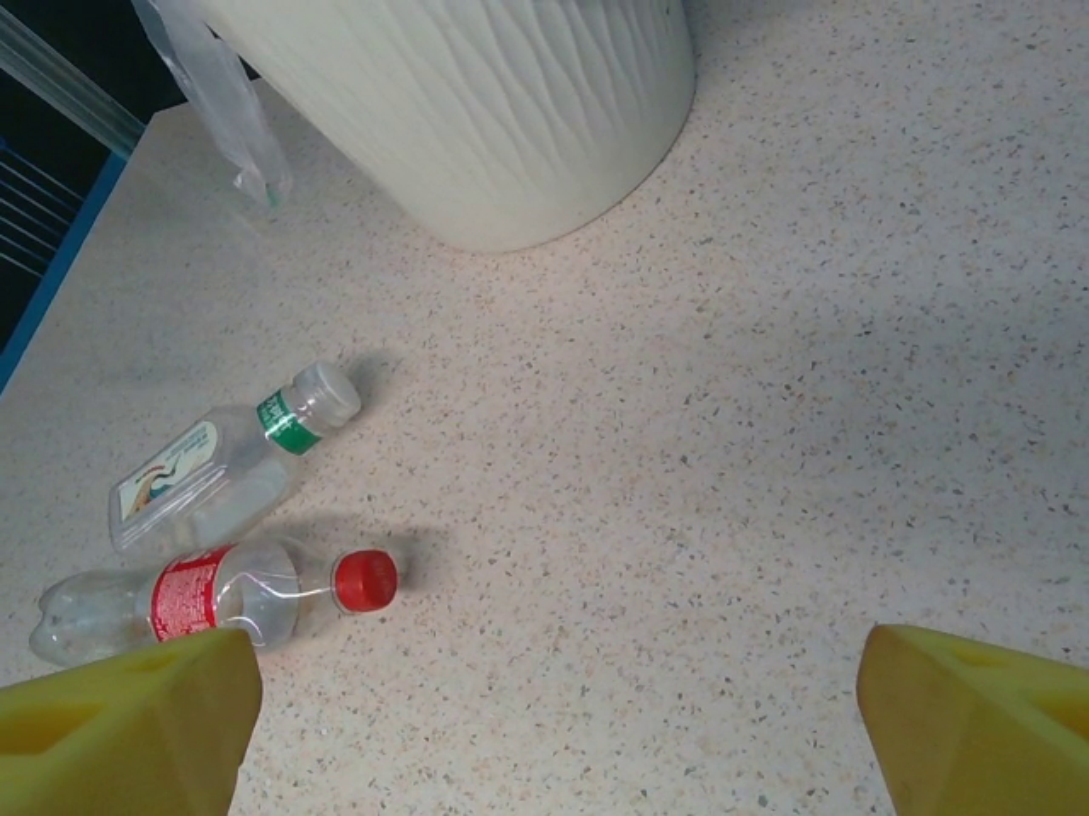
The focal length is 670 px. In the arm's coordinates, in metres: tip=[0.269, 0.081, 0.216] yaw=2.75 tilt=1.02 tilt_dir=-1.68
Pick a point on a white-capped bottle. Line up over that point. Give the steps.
White-capped bottle: pixel (222, 476)
Spot straight below the gripper: (776, 733)
Error right in the picture: about -0.284 m
Error up in the picture: about 0.139 m
Picture right, in the arm's axes = (cos(yaw), sin(yaw)) = (cos(2.75), sin(2.75)) = (-0.924, 0.382)
Picture up, in the arm's axes = (-sin(yaw), cos(yaw)) = (-0.382, -0.924)
Move = error right * picture right + error up * picture up = -0.284 * (-0.924, 0.382) + 0.139 * (-0.382, -0.924) = (0.209, -0.237) m
New position = tip + move = (0.269, 0.081) + (0.209, -0.237) = (0.478, -0.156) m
Distance to move = sqrt(0.209^2 + (-0.237)^2) = 0.316 m
Lined up to begin with (within 0.02 m)? 0.316 >= 0.02, so no
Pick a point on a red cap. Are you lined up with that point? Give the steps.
Red cap: pixel (364, 577)
Spot straight below the gripper: (776, 733)
Error right in the picture: about -0.176 m
Error up in the picture: about 0.071 m
Picture right, in the arm's axes = (cos(yaw), sin(yaw)) = (cos(2.75), sin(2.75)) = (-0.924, 0.382)
Picture up, in the arm's axes = (-sin(yaw), cos(yaw)) = (-0.382, -0.924)
Move = error right * picture right + error up * picture up = -0.176 * (-0.924, 0.382) + 0.071 * (-0.382, -0.924) = (0.136, -0.133) m
New position = tip + move = (0.269, 0.081) + (0.136, -0.133) = (0.405, -0.052) m
Distance to move = sqrt(0.136^2 + (-0.133)^2) = 0.190 m
Lined up (within 0.02 m)? 0.190 >= 0.02, so no
